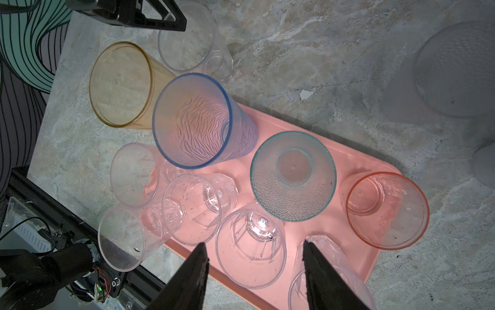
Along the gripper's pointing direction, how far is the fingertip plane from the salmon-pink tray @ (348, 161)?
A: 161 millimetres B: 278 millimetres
A
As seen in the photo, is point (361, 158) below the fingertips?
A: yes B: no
B
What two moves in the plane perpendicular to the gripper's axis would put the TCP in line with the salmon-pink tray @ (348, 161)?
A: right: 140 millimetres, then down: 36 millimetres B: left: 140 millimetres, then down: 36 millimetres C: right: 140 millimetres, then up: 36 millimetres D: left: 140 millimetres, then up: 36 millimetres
A
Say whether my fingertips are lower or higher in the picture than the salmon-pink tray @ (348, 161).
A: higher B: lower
B
